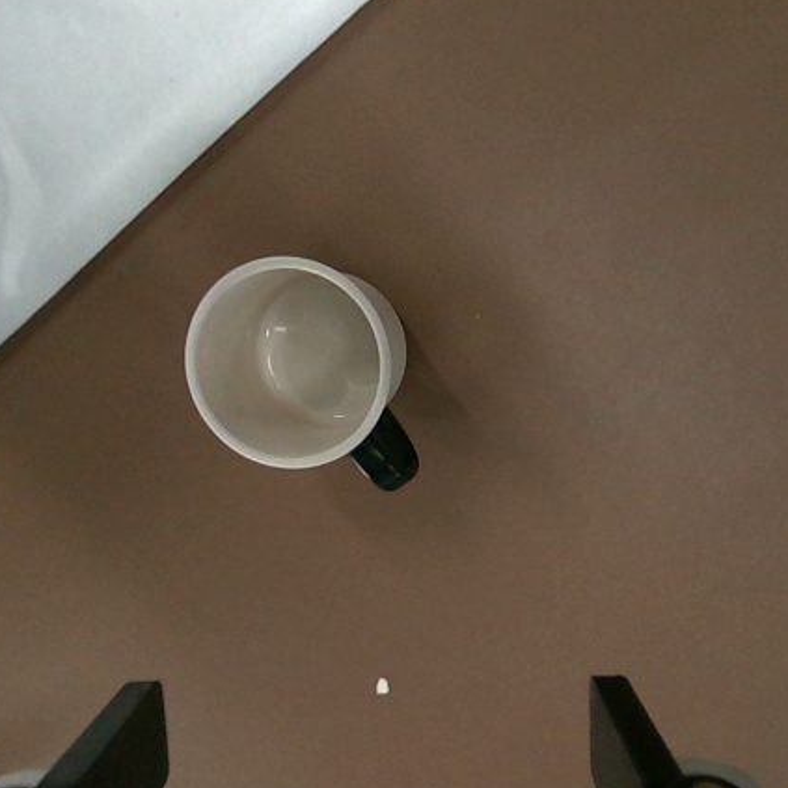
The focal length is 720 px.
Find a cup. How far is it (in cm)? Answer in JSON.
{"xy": [297, 347], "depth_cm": 40.9}
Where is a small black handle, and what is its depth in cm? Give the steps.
Position in the image: (388, 459)
Edges: (369, 434), (412, 477)
Apparent size = √((412 − 369)² + (477 − 434)²) = 61 px
True size ≈ 3.1 cm
Distance = focal length × true size / apparent size = 720 × 3.1 / 61 = 36.6 cm
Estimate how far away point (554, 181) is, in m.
0.380
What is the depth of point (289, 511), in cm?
42.7
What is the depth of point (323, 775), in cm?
45.3
